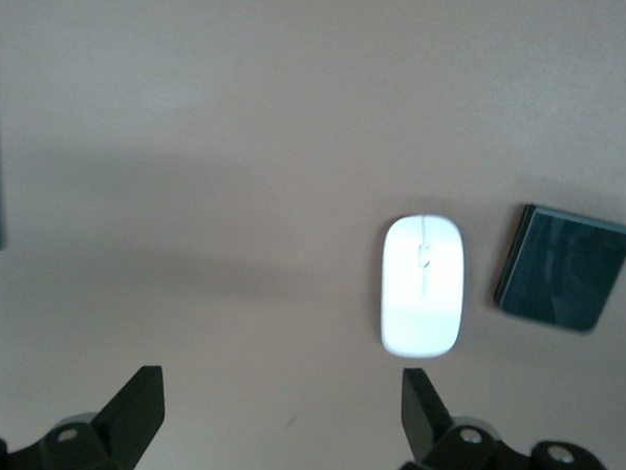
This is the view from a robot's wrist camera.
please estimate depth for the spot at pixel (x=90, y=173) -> roughly 32.7 centimetres
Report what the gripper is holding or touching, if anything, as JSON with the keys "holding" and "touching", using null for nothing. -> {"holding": null, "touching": null}
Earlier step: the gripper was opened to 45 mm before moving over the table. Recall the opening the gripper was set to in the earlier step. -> 45 mm
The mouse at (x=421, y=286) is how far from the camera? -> roughly 29.0 centimetres
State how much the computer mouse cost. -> Can't tell from the photo.
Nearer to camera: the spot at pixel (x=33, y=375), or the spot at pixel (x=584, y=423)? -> the spot at pixel (x=584, y=423)
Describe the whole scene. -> A white computer mouse lies on a plain greyish-beige surface, with a dark, glossy, rounded-corner square object to its right. Two black gripper fingers reach in from the bottom edge, and part of something dark shows at the left edge.
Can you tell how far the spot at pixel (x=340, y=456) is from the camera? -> roughly 35.8 centimetres
